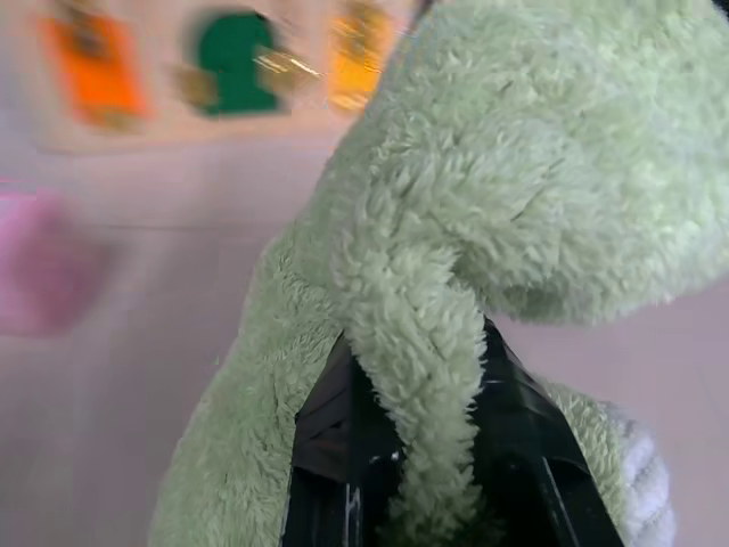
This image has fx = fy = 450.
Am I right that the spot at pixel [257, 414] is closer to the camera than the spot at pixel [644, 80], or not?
No.
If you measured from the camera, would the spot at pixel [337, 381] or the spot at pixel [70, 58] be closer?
The spot at pixel [337, 381].
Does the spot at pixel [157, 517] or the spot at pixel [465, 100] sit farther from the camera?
The spot at pixel [157, 517].
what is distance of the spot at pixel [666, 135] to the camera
64 mm.
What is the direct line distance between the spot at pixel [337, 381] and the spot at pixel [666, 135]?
58 mm.
